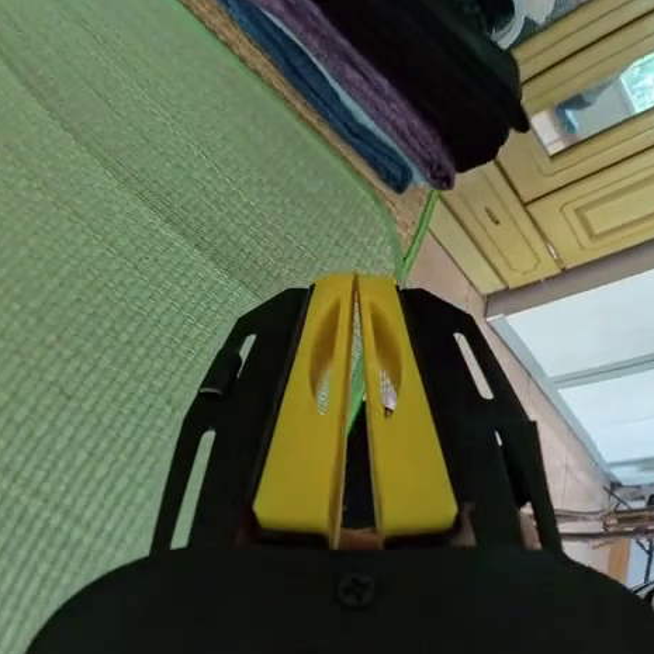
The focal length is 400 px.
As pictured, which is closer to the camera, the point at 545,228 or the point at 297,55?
the point at 297,55

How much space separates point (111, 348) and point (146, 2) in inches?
19.96

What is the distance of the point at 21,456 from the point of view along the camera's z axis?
275 millimetres

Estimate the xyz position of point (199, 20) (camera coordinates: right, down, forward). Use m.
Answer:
(-0.209, -0.468, 0.483)

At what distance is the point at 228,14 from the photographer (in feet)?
1.69

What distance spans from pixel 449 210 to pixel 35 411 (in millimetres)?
1575

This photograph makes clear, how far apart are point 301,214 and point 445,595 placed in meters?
0.52

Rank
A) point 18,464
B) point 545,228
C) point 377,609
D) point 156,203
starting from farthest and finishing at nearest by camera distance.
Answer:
point 545,228 > point 156,203 > point 18,464 > point 377,609

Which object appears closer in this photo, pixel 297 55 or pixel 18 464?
pixel 18 464

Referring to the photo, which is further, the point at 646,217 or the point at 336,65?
the point at 646,217

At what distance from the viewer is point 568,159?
46.79 inches

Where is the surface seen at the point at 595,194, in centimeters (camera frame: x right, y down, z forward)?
(102.9, -49.3, 124.6)

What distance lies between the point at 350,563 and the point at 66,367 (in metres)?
0.35

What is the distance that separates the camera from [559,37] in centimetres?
89.7

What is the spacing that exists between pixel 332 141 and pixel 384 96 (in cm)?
11.2

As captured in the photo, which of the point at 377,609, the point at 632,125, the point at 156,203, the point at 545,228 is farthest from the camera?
the point at 545,228

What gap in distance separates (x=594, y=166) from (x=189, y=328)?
1.48 m

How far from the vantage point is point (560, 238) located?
146.1 cm

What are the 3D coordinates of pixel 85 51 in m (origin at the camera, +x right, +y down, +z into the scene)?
(-0.313, -0.334, 0.368)

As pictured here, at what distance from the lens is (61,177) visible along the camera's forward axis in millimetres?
340

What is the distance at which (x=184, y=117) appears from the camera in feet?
1.46

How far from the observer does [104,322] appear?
0.35 m

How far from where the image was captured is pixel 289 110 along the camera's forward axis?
1.819 feet
